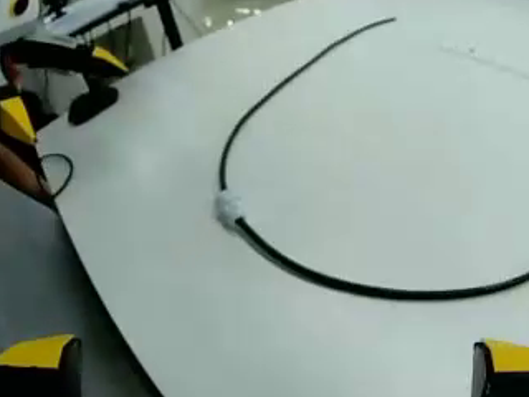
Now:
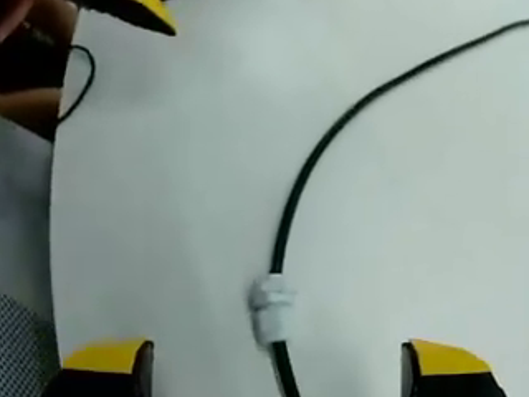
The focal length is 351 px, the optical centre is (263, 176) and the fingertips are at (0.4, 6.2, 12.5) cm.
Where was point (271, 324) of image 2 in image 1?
[231, 209]
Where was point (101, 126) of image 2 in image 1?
[90, 188]
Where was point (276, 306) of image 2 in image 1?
[232, 201]
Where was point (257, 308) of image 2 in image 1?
[220, 210]
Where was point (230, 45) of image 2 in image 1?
[152, 127]
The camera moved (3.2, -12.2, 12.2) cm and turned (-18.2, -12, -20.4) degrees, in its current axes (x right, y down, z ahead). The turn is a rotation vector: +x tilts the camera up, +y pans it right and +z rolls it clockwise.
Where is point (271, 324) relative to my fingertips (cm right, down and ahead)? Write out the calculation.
In image 1: (231, 209)
Lens distortion: small
Corrected for the turn = (231, 209) rotated by (18.2, 12, 20.4) degrees = (314, 98)
Shift in y = 98 - 324 = -226 px
Pixels from centre = 98 - 176 = -78 px
Depth = (focal length * move down - pixels from centre * move ahead) / shift = (351 * (-12.2) - (-78) * 12.2) / (-226) = (-4282.2 - (-951.6)) / (-226) = -3330.6 / (-226) = 14.7 cm
Right of the camera: about 0.4 cm
Down from the camera: about 6.6 cm
Offset = (right, down, depth) - fingertips = (0.4, 6.6, 14.7) - (0.4, 6.2, 12.5) = (0.0, 0.4, 2.2) cm
Is that point where the fingertips would close? no
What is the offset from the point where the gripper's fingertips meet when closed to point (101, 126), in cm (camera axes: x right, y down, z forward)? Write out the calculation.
In image 1: (90, 188)
Lens distortion: significant, but it mostly cancels in the depth
Corrected for the turn = (90, 188) rotated by (18.2, 12, 20.4) degrees = (191, 30)
Shift in y = 30 - 126 = -96 px
Pixels from centre = 30 - 176 = -146 px
Depth = (focal length * move down - pixels from centre * move ahead) / shift = (351 * (-12.2) - (-146) * 12.2) / (-96) = (-4282.2 - (-1781.2)) / (-96) = -2501 / (-96) = 26.1 cm
Right of the camera: about -13.1 cm
Down from the camera: about -4.0 cm
Offset = (right, down, depth) - fingertips = (-13.1, -4.0, 26.1) - (0.4, 6.2, 12.5) = (-13.5, -10.2, 13.6) cm
Is that point where the fingertips would close? no
